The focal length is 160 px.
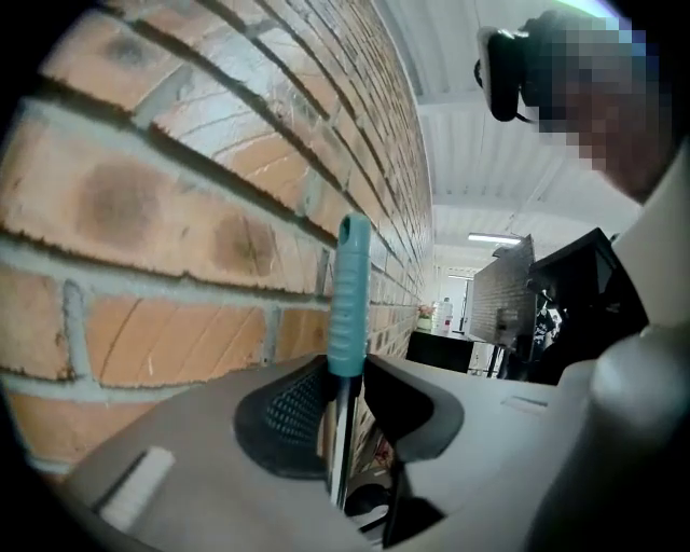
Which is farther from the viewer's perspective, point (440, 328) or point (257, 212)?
point (440, 328)

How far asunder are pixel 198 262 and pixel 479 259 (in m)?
6.177

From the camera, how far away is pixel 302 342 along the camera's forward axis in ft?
0.492

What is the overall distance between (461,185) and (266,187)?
2.816 m

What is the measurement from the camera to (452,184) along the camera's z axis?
1.960 meters

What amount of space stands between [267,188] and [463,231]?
163.28 inches

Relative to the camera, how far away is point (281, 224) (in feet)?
0.385

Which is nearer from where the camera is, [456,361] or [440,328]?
[456,361]

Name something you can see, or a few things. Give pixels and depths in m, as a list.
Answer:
- teal end grip (348,290): 0.097 m

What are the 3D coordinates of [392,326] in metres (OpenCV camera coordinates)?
(0.153, 0.163, 0.494)

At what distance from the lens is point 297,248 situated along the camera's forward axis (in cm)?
13.3

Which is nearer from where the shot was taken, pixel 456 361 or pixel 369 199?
pixel 369 199

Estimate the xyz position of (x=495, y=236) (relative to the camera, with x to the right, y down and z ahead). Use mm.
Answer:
(2620, -674, 2201)

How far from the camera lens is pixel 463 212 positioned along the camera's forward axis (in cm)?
250.6

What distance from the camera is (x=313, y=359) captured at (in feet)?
0.299

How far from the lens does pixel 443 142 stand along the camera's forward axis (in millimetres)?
1355

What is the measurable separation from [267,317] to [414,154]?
873 millimetres

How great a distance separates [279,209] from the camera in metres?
0.114
